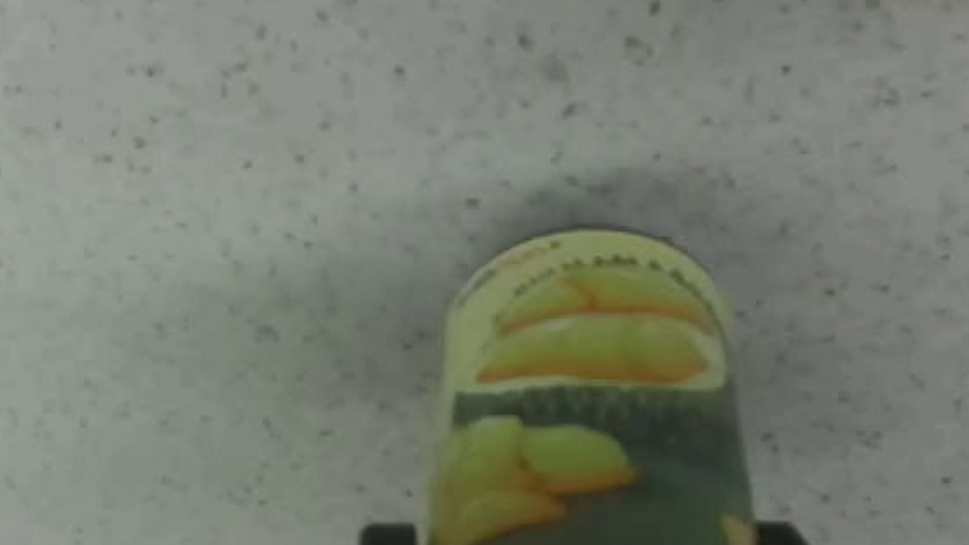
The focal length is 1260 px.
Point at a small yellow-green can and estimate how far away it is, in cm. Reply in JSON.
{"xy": [594, 539], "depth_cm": 14.7}
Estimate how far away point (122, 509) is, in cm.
29.9
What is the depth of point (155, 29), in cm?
21.0
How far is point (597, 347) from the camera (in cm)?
16.8
